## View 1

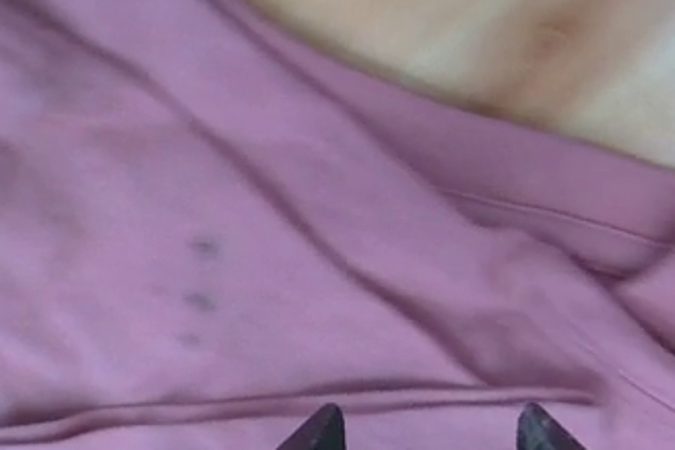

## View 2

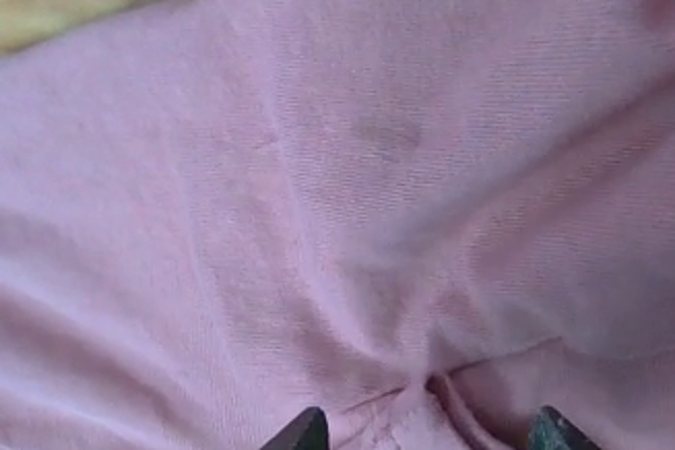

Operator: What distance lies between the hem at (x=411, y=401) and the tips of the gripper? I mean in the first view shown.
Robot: Looks like 0.060 metres.
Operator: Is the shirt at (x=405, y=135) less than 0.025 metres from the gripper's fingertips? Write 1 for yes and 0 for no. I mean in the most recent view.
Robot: 0
